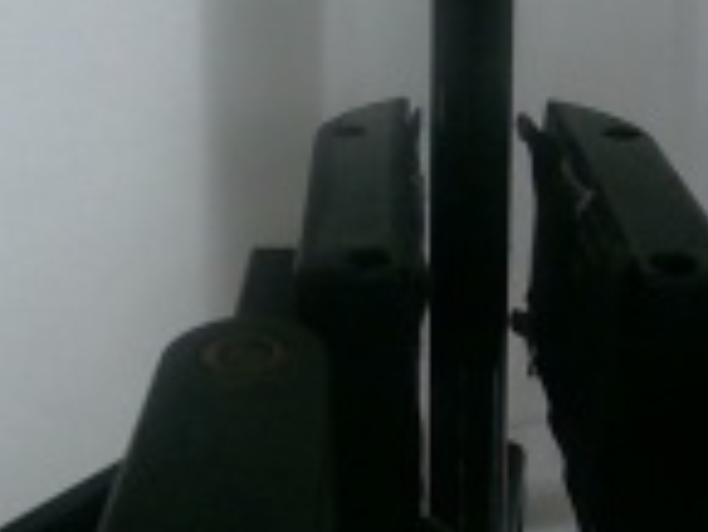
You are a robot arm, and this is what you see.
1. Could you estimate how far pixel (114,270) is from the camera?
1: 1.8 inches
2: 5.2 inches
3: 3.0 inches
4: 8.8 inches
2
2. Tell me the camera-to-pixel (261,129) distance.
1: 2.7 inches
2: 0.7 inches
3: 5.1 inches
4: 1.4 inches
3
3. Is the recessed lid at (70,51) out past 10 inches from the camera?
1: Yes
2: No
2
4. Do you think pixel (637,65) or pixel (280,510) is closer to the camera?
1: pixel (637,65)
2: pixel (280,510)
2
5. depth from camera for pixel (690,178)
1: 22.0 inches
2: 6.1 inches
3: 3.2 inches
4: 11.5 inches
2
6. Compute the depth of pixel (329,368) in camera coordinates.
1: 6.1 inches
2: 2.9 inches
2
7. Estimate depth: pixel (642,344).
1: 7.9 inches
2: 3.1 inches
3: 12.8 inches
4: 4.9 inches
2
